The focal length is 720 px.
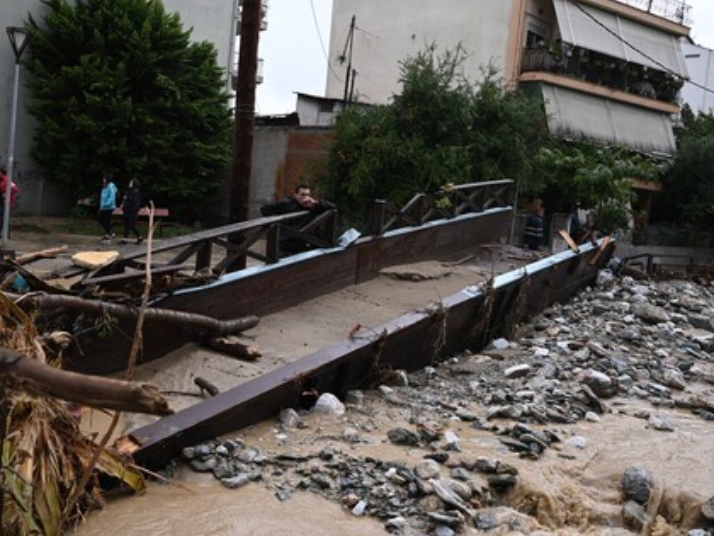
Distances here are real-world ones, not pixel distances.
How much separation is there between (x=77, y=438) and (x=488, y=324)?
536cm

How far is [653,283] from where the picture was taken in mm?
12937

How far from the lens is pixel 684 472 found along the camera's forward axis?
502 centimetres

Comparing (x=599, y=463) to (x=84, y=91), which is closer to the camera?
(x=599, y=463)

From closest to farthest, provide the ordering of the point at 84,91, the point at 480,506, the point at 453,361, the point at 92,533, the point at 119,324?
the point at 92,533 < the point at 480,506 < the point at 119,324 < the point at 453,361 < the point at 84,91

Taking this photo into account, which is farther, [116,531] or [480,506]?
[480,506]

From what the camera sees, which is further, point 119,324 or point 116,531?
point 119,324

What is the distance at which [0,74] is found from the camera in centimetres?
1827

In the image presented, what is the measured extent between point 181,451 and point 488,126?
14085mm

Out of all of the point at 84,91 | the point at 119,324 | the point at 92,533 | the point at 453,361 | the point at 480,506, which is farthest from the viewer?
the point at 84,91

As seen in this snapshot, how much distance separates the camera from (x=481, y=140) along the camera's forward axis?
16.6 m

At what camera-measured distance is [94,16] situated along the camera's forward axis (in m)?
18.2

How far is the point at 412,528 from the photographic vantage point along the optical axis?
155 inches

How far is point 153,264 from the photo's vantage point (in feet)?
21.3

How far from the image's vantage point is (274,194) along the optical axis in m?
21.8

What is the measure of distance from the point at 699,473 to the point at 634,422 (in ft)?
3.47

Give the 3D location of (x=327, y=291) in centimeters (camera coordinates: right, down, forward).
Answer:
(-33, 26, 799)

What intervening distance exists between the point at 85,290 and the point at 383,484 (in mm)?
2383

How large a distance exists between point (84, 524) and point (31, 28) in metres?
17.6

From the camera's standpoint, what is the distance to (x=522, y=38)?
25419 mm

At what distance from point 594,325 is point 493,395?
3443 mm

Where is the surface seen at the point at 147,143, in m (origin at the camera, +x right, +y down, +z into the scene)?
(-5.42, -3.20, 18.30)

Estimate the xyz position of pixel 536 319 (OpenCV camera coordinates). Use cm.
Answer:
(230, 65, 946)
